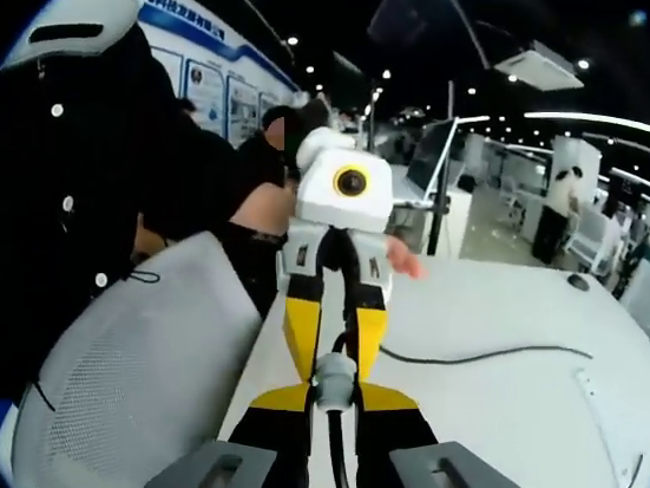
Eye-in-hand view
Q1. Estimate the distance from the camera to pixel (335, 366).
A1. 0.108m

Q2. Estimate the distance from the camera to pixel (209, 89).
A2. 1.799m

Q3. Estimate the distance from the camera to pixel (153, 444).
A3. 0.160m

